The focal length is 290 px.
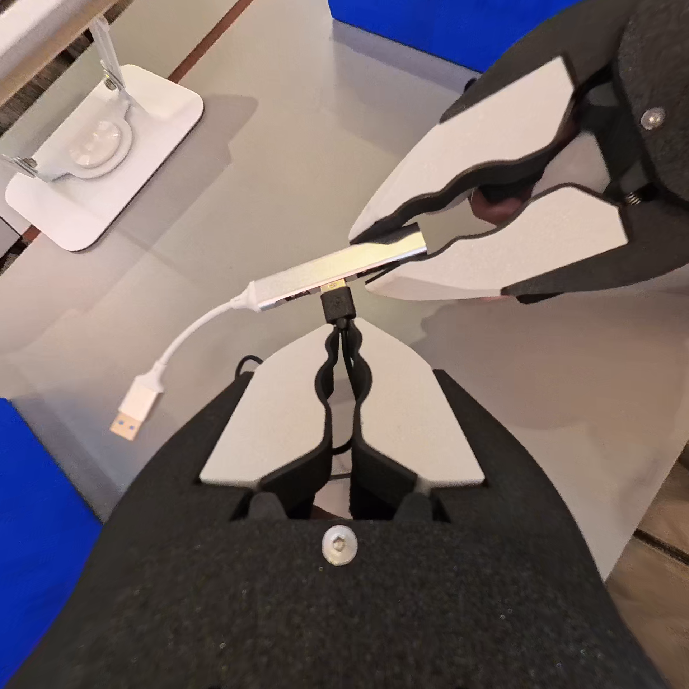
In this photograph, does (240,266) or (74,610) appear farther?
(240,266)

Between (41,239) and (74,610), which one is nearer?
(74,610)

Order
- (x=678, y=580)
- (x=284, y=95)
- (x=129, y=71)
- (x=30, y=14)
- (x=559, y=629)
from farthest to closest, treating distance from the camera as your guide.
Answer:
(x=129, y=71), (x=284, y=95), (x=678, y=580), (x=30, y=14), (x=559, y=629)

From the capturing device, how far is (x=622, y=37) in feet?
0.294

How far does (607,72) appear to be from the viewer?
9.8 cm

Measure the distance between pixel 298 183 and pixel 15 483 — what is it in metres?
0.328

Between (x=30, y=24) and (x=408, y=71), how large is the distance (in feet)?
0.964

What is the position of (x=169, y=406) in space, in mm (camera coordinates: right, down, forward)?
(-150, 53, 248)

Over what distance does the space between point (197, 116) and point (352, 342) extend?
364 mm

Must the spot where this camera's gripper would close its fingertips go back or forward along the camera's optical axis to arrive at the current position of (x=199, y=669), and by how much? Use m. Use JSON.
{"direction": "back", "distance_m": 0.106}

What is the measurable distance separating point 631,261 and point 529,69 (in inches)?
2.94

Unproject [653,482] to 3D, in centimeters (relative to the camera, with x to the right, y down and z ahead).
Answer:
(19.4, 8.7, 18.2)

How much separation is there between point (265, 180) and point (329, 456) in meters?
0.297

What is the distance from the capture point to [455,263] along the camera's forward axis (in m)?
0.115

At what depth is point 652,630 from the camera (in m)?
0.210

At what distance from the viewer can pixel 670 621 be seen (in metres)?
0.206

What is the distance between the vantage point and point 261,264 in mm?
267

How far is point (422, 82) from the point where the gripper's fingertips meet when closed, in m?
0.297

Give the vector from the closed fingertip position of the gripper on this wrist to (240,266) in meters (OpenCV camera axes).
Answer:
(-0.095, -0.063, 0.127)

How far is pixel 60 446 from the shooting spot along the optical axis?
25.6 centimetres

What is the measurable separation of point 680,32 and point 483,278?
84mm

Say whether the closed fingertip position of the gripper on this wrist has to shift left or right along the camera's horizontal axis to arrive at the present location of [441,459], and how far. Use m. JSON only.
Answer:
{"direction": "right", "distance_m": 0.024}

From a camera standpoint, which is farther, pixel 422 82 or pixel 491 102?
pixel 422 82

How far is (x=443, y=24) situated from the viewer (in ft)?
0.851

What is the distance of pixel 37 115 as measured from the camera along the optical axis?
0.372 m

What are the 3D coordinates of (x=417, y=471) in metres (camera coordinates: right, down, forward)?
(0.016, 0.028, 0.065)

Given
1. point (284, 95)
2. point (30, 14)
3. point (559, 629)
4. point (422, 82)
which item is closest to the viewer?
point (559, 629)
